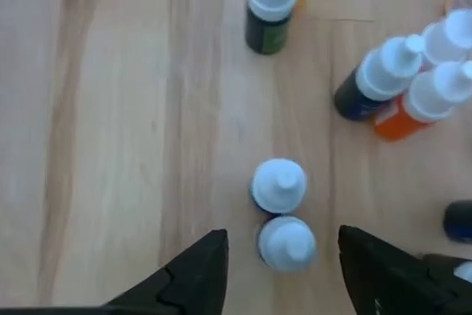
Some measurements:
Q1. Jaw opening for the white-capped bottle at (379,79) (inches)? Leave out the unit.
A1. 0.7

